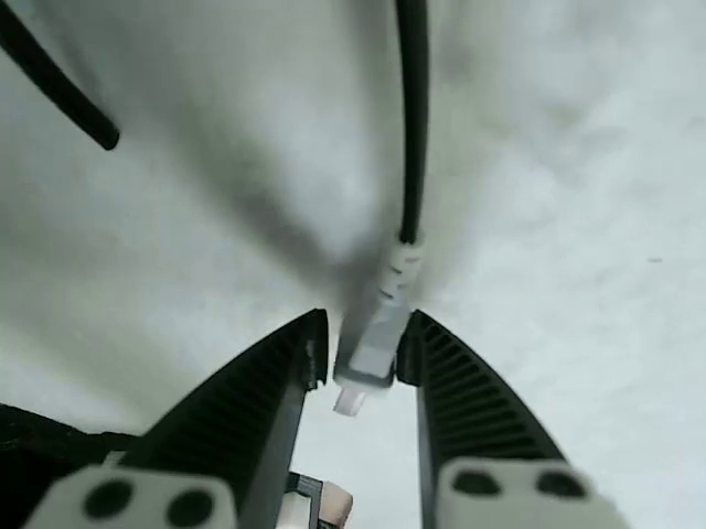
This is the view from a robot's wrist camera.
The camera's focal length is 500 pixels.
Prompt: Estimate the distance from the camera to the small white two-prong plug near (370, 351). Tell me briefly.
Response: That's 4.7 inches.

Prompt: From this vantage point, how far off is the spot at pixel (406, 276)? Tell me briefly.
Response: Maybe 4.3 inches.

Prompt: Work out how far the spot at pixel (285, 94) is from the camera's viewpoint. Tell me briefly.
Response: I'd estimate 3.5 inches.

Prompt: Distance of the spot at pixel (211, 129) relative to the small white two-prong plug near (370, 351)? Tell me briefly.
Response: Close to 2.4 inches.

